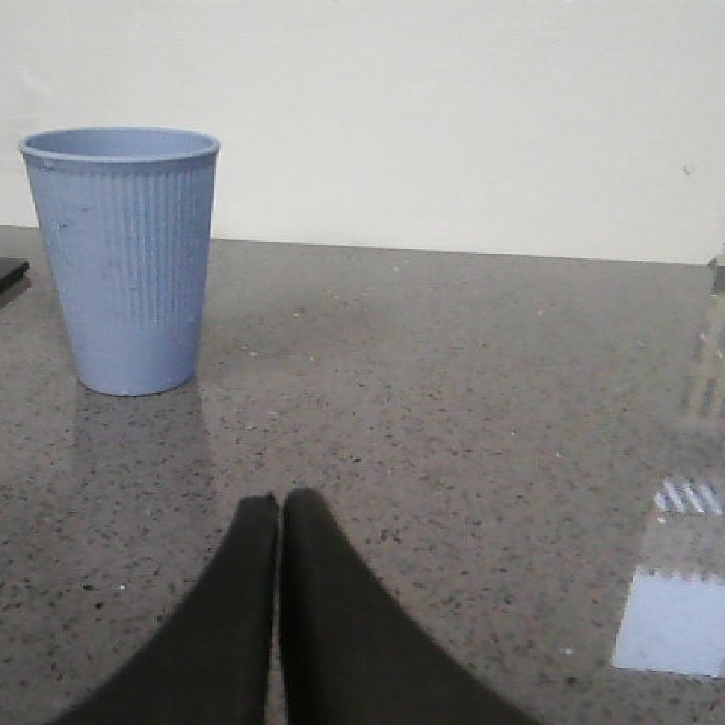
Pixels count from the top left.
Before I do anything, I need to know how wide the pale blue ribbed cup is. In centimetres, please.

It measures about 6.5 centimeters.

How long is the pale blue ribbed cup in actual size? In centimetres, please.

About 12.2 centimeters.

